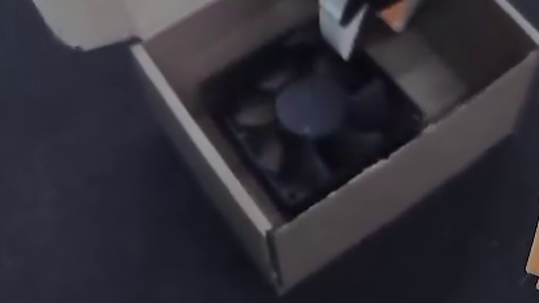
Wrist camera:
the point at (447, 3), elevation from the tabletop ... 53 millimeters
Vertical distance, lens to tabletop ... 385 millimeters
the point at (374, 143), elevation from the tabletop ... 27 millimeters
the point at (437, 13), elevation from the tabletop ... 37 millimeters
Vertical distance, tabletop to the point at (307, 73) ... 25 millimeters
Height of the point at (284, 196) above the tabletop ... 25 millimeters
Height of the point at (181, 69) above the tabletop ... 51 millimeters
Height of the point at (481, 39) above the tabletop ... 52 millimeters
